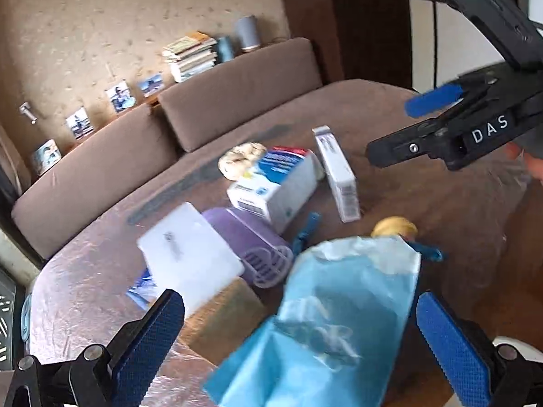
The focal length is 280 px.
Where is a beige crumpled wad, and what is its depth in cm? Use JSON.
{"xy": [240, 155], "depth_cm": 32.5}
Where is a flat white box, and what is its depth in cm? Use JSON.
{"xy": [188, 253], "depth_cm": 15.9}
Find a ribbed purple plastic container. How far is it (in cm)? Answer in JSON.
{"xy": [252, 239], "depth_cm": 20.7}
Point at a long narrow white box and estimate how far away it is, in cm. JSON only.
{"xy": [339, 175], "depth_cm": 22.5}
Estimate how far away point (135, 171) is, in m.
1.189
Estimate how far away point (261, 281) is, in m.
0.208
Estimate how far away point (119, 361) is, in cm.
6.0
